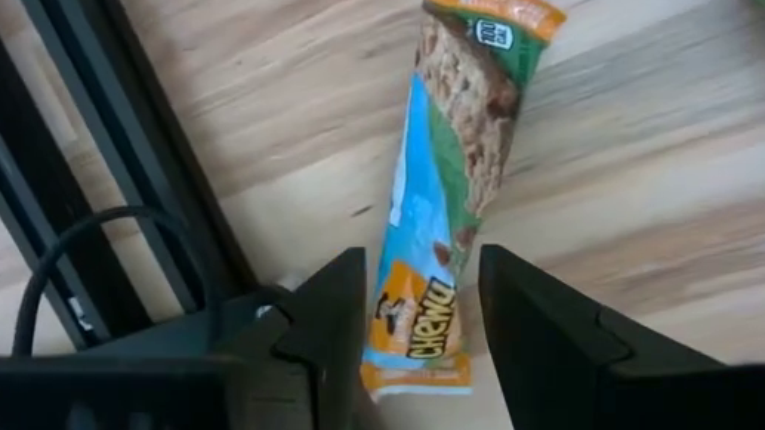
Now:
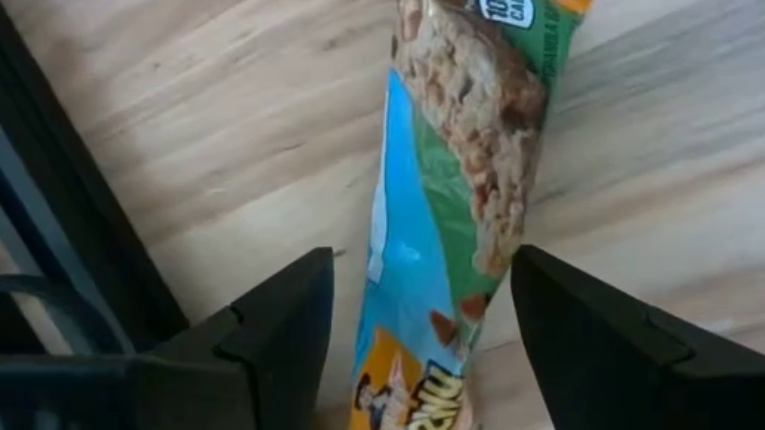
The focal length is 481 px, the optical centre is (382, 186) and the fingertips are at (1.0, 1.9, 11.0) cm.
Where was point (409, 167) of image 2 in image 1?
[424, 141]
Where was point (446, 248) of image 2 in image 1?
[446, 197]
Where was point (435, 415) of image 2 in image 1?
[434, 319]
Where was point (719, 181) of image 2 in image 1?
[643, 161]
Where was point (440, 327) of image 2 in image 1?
[439, 253]
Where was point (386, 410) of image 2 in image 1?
[399, 316]
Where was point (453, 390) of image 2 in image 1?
[448, 299]
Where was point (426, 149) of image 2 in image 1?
[437, 128]
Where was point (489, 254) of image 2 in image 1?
[476, 200]
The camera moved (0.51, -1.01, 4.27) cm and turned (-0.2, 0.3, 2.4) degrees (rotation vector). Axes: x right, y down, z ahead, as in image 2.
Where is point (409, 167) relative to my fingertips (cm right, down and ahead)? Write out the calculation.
In image 1: (424, 141)
Lens distortion: small
Without the rotation = (424, 141) rotated by (0.2, -0.3, -2.4) degrees = (420, 138)
Disparity in y = 138 - 167 = -29 px
Pixels from centre = 138 - 186 = -48 px
Depth = (focal length × move down - pixels from centre × move ahead) / disparity = (481 × (-1.01) - (-48) × 4.27) / (-29) = (-485.81 - (-204.96)) / (-29) = -280.85 / (-29) = 9.7 cm
Right of the camera = (x - centre x) × depth / focal length = (409 - 382) × 9.7 / 481 = 0.5 cm
Down from the camera = (y - centre y) × depth / focal length = (167 - 186) × 9.7 / 481 = -0.4 cm
From the fingertips = (right, down, depth) - fingertips = (0.5, -0.4, 9.7) - (1.0, 1.9, 11.0) = (-0.5, -2.3, -1.3) cm
Would closing now pinch that exact spot? no
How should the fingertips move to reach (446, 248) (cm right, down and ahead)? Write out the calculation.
In image 1: (446, 197)
Lens distortion: small
Without the rotation = (446, 197) rotated by (0.2, -0.3, -2.4) degrees = (444, 193)
Disparity in y = 193 - 248 = -55 px
Pixels from centre = 193 - 186 = 7 px
Depth = (focal length × move down - pixels from centre × move ahead) / disparity = (481 × (-1.01) - 7 × 4.27) / (-55) = (-485.81 - 29.89) / (-55) = -515.7 / (-55) = 9.4 cm
Right of the camera = (x - centre x) × depth / focal length = (446 - 382) × 9.4 / 481 = 1.3 cm
Down from the camera = (y - centre y) × depth / focal length = (248 - 186) × 9.4 / 481 = 1.2 cm
From the fingertips = (right, down, depth) - fingertips = (1.3, 1.2, 9.4) - (1.0, 1.9, 11.0) = (0.3, -0.7, -1.6) cm
Would closing now pinch that exact spot? maybe
